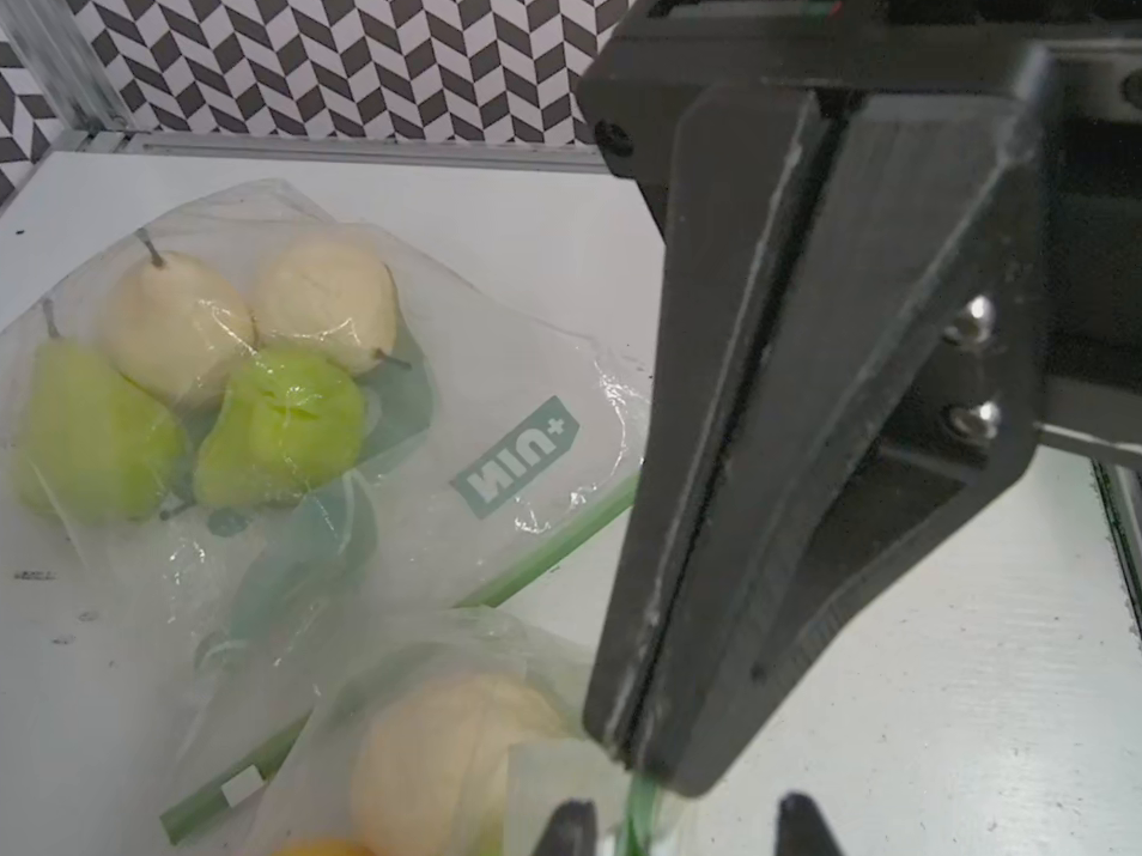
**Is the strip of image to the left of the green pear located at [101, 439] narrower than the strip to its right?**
yes

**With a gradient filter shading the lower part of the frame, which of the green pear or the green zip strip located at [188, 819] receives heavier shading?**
the green zip strip

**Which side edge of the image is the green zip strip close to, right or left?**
left

